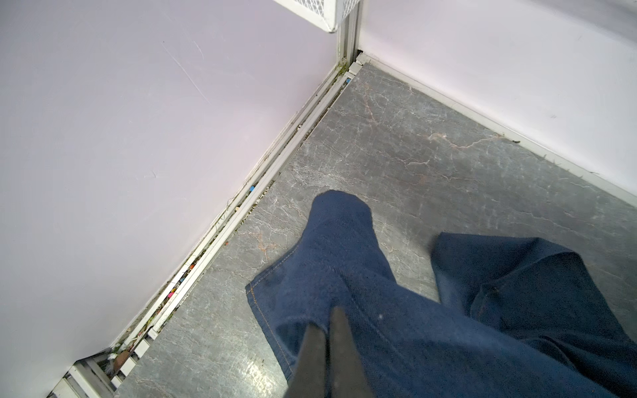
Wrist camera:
viewer distance to the spot at (x=472, y=163)	41.0cm
estimated depth of the spot at (x=174, y=41)	23.2cm
distance from the spot at (x=412, y=40) to the spot at (x=389, y=184)	25.7cm
distance the spot at (x=410, y=12) to the spot at (x=332, y=142)	24.2cm
distance camera to the spot at (x=332, y=142)	43.5cm
the spot at (x=412, y=40) z distance from camera	41.8cm
the spot at (x=410, y=12) camera range	38.3cm
depth of the spot at (x=460, y=140)	42.4cm
